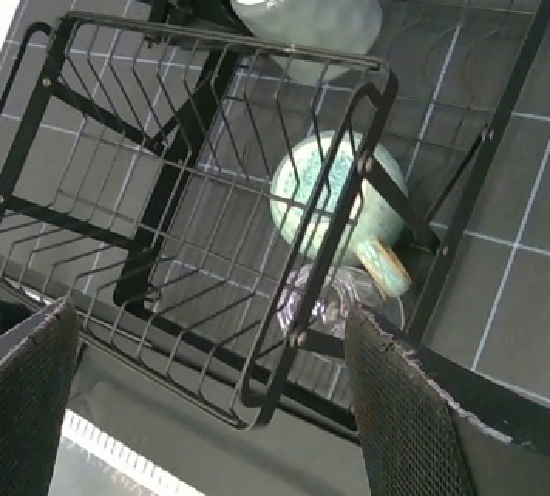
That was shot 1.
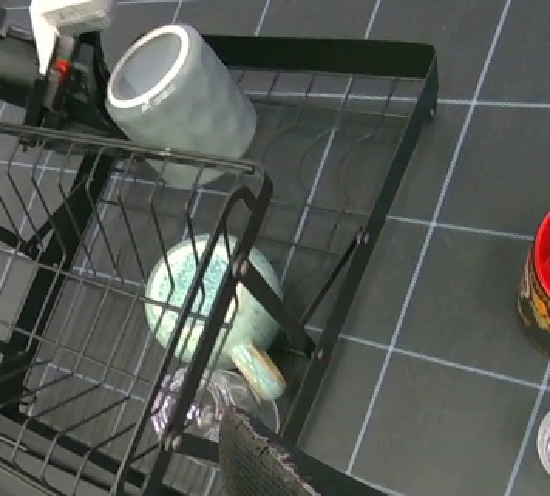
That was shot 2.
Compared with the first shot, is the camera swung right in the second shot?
yes
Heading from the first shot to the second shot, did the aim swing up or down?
up
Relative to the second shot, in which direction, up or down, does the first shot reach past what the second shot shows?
down
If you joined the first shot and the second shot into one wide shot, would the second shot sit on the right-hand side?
yes
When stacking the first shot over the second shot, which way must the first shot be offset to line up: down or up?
down
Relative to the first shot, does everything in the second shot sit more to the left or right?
left
